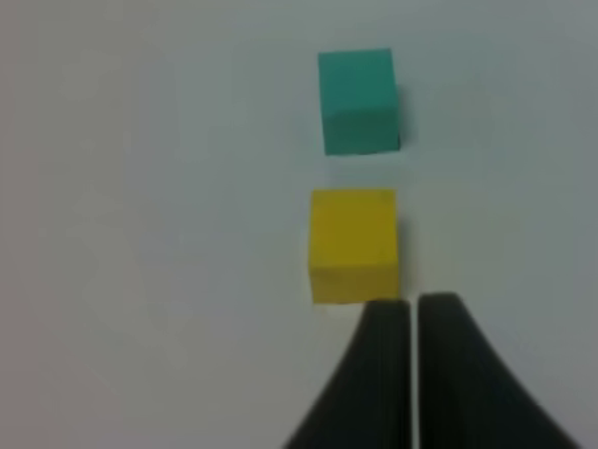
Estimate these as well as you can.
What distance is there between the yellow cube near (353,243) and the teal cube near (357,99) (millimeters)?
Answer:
Just about 84 millimeters.
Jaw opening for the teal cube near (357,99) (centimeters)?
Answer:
4.0 centimeters, roughly.
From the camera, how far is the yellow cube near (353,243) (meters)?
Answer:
Roughly 0.363 meters.
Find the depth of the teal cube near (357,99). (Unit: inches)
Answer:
It's roughly 16.3 inches from the lens.
